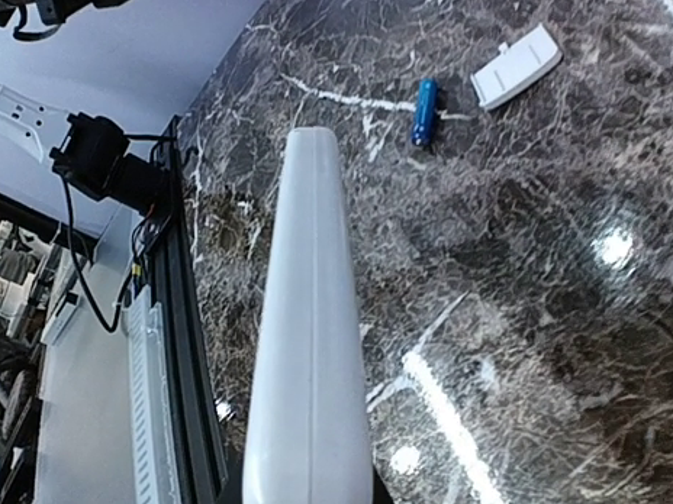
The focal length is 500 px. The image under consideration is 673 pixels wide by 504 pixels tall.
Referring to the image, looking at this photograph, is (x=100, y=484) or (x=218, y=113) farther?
(x=218, y=113)

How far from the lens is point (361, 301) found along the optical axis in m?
0.256

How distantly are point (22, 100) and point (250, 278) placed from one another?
14.43 inches

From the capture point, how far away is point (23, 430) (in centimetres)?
71.6

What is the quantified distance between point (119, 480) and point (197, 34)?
0.623 m

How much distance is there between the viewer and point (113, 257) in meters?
0.695

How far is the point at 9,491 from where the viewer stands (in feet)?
2.160

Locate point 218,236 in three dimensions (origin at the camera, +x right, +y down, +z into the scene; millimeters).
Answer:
(-103, -13, 426)

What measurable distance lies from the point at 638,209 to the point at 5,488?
974mm

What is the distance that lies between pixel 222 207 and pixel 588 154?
33.3 cm

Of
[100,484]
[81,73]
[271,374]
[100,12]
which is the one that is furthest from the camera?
[81,73]

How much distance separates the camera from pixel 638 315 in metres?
0.146

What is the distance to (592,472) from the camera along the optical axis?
137 millimetres

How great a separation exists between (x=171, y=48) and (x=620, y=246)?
0.713 metres

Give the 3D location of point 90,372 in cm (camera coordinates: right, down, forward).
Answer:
(-30.7, 15.6, 56.2)

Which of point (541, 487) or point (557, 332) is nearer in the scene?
point (541, 487)

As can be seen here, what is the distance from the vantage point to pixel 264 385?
2.91 inches

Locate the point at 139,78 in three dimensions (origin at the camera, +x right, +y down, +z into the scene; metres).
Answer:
(-0.308, -0.272, 0.708)

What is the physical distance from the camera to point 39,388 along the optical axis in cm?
79.2

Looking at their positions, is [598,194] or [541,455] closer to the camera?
[541,455]

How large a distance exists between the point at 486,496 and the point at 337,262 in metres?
0.123

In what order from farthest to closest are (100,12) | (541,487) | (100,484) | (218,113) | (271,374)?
(100,12), (218,113), (100,484), (541,487), (271,374)

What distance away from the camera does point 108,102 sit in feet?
2.336
